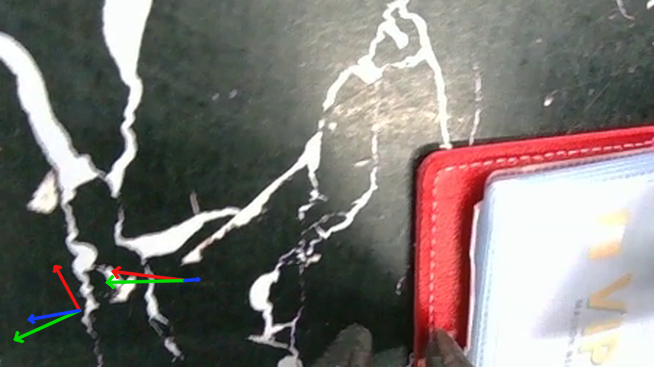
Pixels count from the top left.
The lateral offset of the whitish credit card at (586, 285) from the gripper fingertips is 5 cm right.
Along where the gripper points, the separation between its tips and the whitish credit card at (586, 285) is 1 cm.
